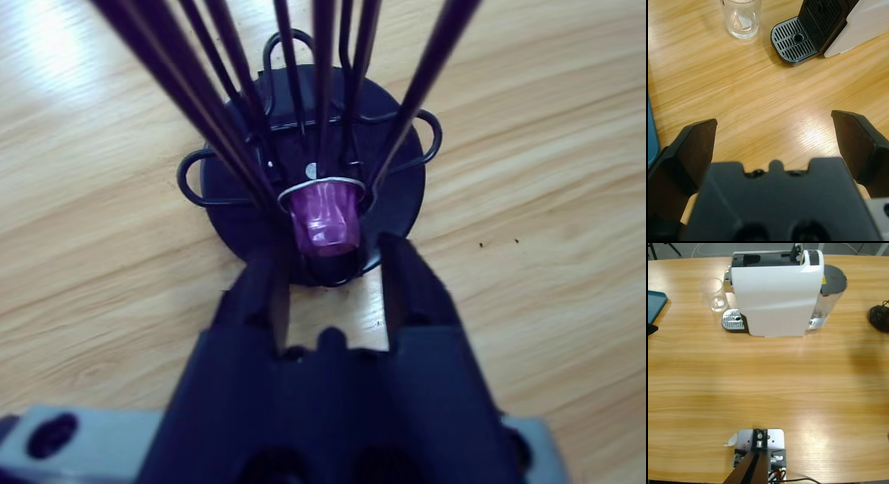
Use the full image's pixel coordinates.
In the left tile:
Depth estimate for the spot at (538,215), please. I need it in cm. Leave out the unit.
15.7
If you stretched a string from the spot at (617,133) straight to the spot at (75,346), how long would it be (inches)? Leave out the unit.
12.1
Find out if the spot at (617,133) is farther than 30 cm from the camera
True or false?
false
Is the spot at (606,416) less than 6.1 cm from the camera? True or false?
false
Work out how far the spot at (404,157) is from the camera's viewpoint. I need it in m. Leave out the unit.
0.156
